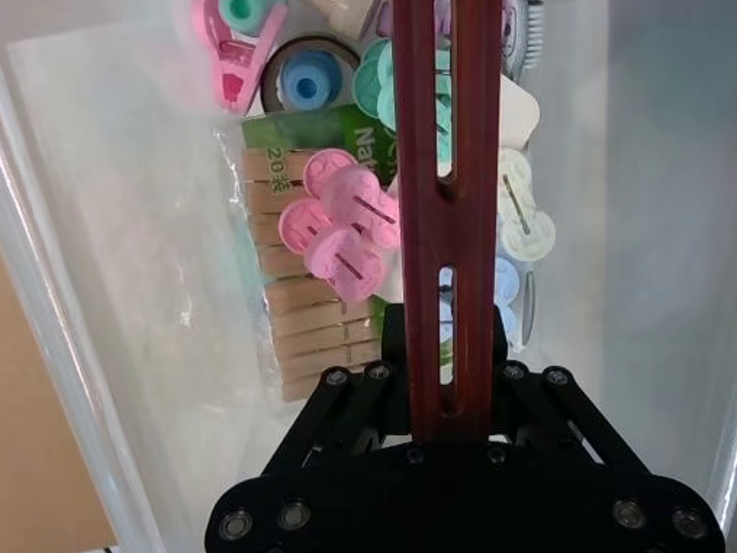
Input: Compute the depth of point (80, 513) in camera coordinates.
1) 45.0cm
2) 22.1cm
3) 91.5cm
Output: 1
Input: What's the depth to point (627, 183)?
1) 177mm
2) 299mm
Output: 2
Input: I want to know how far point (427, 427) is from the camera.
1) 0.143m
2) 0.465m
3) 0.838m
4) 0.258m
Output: 1
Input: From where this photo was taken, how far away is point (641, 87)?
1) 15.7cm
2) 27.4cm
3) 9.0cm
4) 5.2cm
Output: 2
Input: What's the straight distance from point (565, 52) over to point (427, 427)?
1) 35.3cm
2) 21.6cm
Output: 2
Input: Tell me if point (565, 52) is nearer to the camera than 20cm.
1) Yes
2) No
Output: 2
